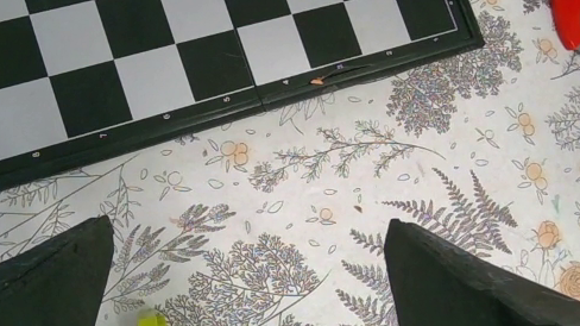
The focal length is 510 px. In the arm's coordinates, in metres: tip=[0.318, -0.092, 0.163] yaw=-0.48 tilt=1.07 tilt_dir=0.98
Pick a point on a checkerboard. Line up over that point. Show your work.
Checkerboard: at (151, 2)
Where the gripper would land: (194, 249)
Error right in the image ≈ -0.031 m
Error up in the image ≈ 0.135 m
Image right, in the arm's axes = (cos(yaw), sin(yaw)) = (cos(-0.48), sin(-0.48)) = (0.887, -0.462)
Image up, in the arm's axes = (-sin(yaw), cos(yaw)) = (0.462, 0.887)
Move = error right · image right + error up · image up = -0.031 · (0.887, -0.462) + 0.135 · (0.462, 0.887) = (0.035, 0.134) m
New position = tip + move = (0.318, -0.092) + (0.035, 0.134) = (0.353, 0.042) m
Distance to move = √(0.035² + 0.134²) = 0.138 m
Lined up already (within 0.02 m)? 0.138 ≥ 0.02, so no
